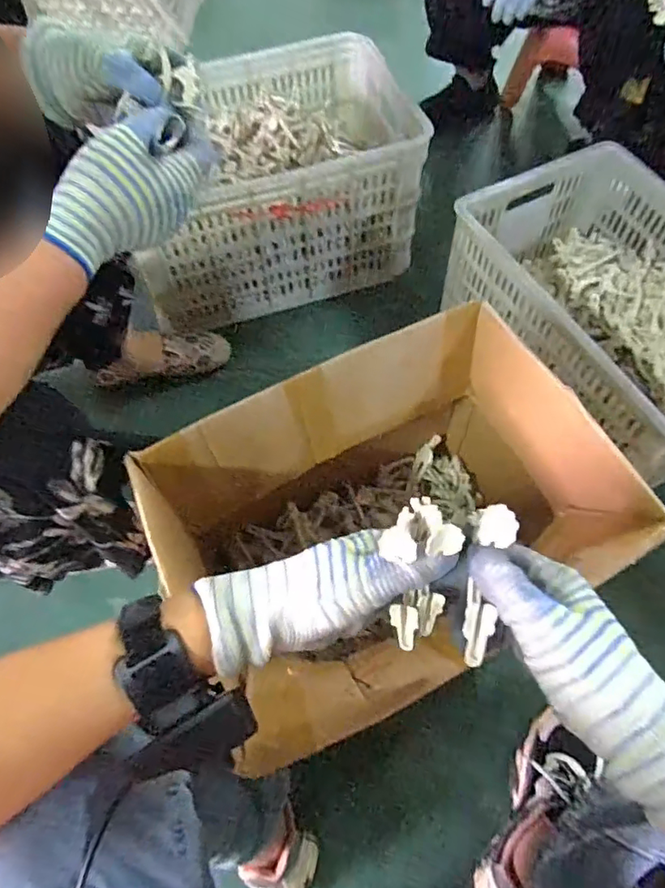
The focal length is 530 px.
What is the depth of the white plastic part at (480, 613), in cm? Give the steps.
Opposite edges: (489, 505), (478, 667)
Actual size ≈ 9.3 cm
Apparent size = √((489 − 478)² + (667 − 505)²) = 162 px
Depth = focal length × actual size / apparent size = 530 × 9.3 / 162 = 30.4 cm
